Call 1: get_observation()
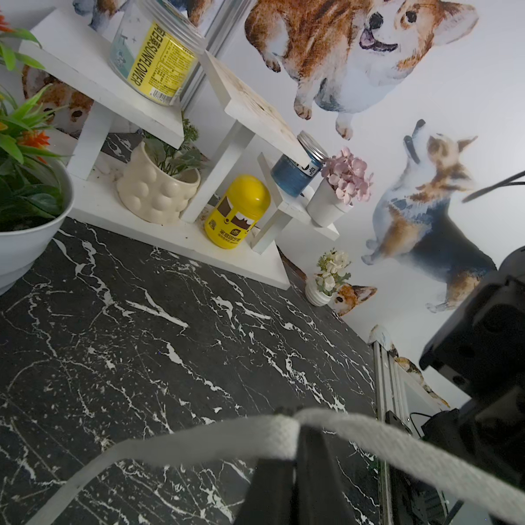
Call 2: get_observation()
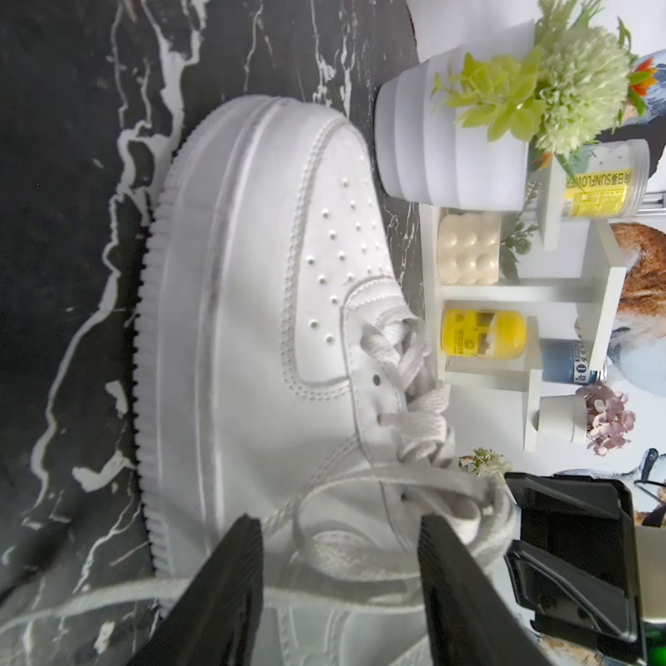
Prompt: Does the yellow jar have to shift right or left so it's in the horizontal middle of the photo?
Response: left

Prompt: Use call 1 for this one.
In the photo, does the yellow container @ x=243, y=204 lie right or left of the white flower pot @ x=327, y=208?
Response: left

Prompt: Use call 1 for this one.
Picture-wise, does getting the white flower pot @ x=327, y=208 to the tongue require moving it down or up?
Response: up

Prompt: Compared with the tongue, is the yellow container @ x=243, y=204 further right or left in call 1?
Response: left

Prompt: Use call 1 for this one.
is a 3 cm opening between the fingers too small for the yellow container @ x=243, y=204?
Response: Yep

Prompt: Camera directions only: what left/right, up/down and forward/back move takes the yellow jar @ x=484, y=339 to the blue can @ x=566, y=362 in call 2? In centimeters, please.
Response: 11.4 to the right, 3.0 down, 2.0 back

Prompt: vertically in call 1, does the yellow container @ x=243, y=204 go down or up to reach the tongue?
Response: up

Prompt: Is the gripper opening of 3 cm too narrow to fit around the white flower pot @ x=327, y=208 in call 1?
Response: Yep

